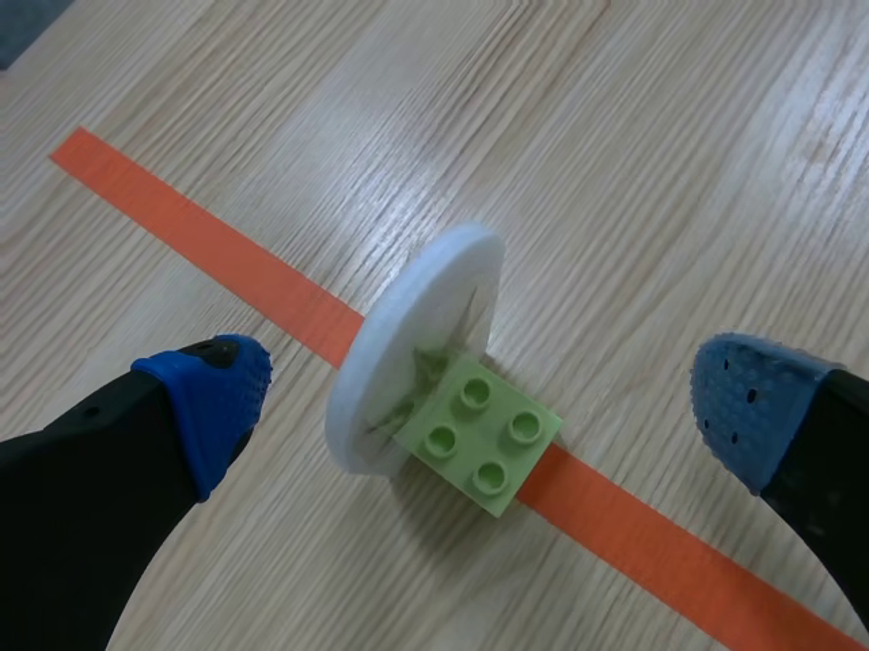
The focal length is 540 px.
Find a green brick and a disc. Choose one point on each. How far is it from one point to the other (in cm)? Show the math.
Green brick: pixel (482, 433), depth ≈ 14.7 cm
Disc: pixel (414, 345), depth ≈ 10.8 cm
Difference across the image ≈ 3.0 cm
Depth difference = 14.7 − 10.8 = 3.9 cm
Distance = √(difference across the image² + depth difference²) = √(3.0² + 3.9²) = 4.9 cm
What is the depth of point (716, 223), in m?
0.177
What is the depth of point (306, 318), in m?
0.193
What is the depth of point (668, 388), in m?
0.164
